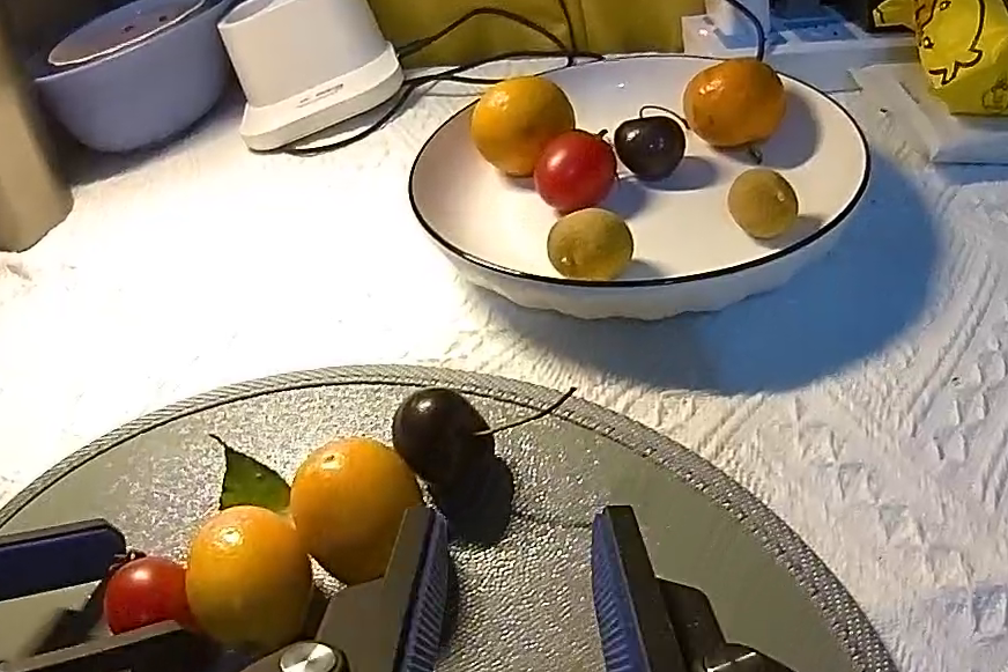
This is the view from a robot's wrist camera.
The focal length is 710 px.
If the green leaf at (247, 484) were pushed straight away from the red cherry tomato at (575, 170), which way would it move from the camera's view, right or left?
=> left
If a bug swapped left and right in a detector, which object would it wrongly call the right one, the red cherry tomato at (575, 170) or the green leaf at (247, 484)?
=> the green leaf
